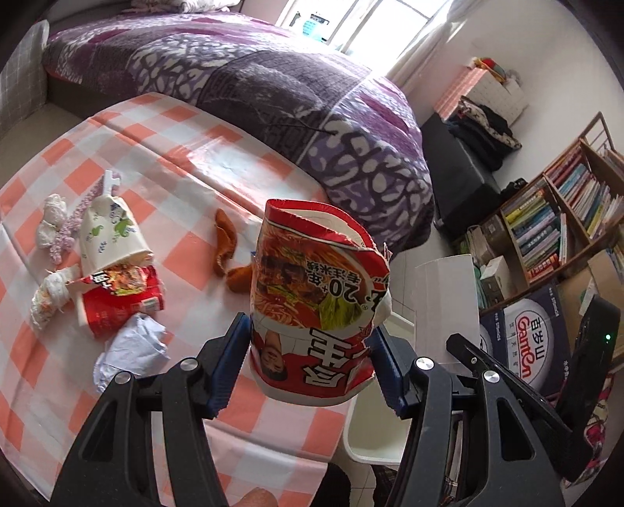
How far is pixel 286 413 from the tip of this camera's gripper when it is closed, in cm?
15.1

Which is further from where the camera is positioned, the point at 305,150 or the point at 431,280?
the point at 305,150

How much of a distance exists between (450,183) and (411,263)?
62.0 cm

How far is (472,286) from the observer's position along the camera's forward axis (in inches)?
7.46

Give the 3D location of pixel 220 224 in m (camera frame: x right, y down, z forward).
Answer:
(-0.101, -0.040, 0.266)

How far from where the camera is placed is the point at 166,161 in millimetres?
278

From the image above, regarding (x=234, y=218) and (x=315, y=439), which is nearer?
(x=315, y=439)

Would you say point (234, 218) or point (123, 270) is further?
point (234, 218)

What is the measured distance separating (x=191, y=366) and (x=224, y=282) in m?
0.189

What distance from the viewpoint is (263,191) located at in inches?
13.26

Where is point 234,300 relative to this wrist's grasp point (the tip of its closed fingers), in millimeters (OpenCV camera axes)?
(-79, 11, 118)

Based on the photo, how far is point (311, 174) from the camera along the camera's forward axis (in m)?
0.443

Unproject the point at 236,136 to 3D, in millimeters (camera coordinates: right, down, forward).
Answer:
(-128, -219, 379)

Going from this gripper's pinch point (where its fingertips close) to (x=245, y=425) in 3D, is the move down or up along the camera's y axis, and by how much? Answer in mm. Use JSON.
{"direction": "down", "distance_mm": 128}

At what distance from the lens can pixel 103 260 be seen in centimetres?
16.2

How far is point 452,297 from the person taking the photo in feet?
0.647

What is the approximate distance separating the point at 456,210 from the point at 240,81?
3.508 ft

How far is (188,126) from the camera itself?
339mm

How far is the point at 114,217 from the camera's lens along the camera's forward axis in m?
0.180

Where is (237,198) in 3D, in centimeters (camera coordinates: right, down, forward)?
(-9.3, -8.0, 30.6)

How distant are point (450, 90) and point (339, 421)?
2433 millimetres

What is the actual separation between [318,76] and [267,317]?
655 mm

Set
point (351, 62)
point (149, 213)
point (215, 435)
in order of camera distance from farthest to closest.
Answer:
point (351, 62), point (149, 213), point (215, 435)

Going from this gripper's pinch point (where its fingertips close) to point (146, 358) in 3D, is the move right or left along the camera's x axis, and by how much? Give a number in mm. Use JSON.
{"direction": "left", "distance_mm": 123}

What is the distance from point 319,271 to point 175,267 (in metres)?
0.212

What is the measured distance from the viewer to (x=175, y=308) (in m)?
0.215

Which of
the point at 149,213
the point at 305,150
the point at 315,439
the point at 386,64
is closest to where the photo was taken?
the point at 315,439
